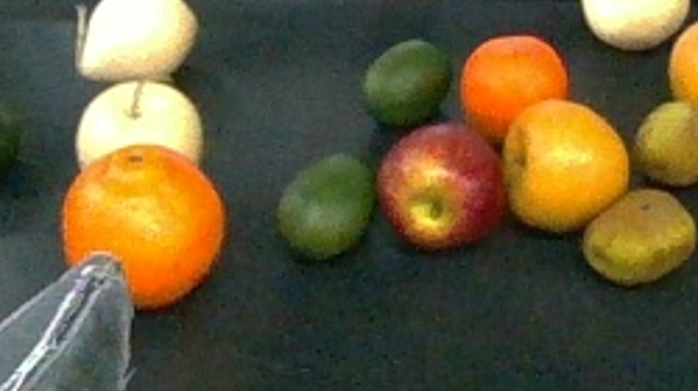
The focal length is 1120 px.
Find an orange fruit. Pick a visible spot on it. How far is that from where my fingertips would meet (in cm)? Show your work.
Where the fingertips would meet: pixel (567, 300), depth ≈ 10.0 cm
Orange fruit: pixel (515, 71), depth ≈ 80.5 cm
Forward = object depth − fingertip depth = 80.5 − 10.0 = 70.5 cm
Right of the fingertips ≈ 1.8 cm
Down from the fingertips ≈ -0.8 cm
Total distance = √(forward² + right² + down²) = √(70.5² + 1.8² + (-0.8)²) = 70.5 cm
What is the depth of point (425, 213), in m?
0.70
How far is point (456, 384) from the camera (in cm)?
63.4
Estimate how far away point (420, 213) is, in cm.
70.4
